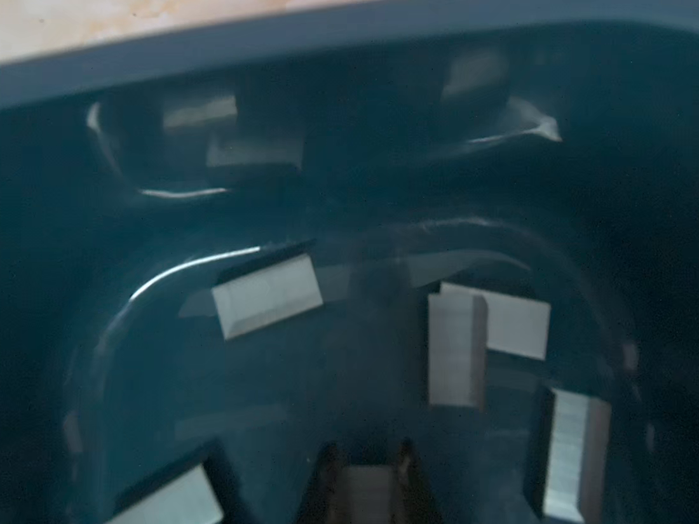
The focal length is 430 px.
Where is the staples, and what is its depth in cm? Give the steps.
Location: (268, 298)
Opposite edges: (218, 314), (316, 278)
Size in pixels = √((316 − 218)² + (314 − 278)²) = 104 px
Physical size ≈ 2.6 cm
Distance = focal length × physical size ÷ size in pixels = 430 × 2.6 ÷ 104 = 10.8 cm
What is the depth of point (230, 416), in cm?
10.4
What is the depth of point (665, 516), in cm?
9.7
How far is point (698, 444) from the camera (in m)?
0.091
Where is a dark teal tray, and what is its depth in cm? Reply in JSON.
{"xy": [352, 20], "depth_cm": 5.0}
